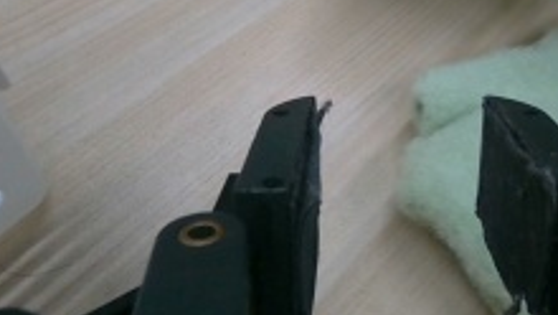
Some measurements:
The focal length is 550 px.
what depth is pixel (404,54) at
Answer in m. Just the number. 0.190
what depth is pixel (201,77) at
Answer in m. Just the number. 0.178
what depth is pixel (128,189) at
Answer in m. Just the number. 0.161
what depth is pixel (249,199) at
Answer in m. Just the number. 0.073
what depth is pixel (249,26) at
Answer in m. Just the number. 0.189
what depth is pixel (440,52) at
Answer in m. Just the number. 0.192
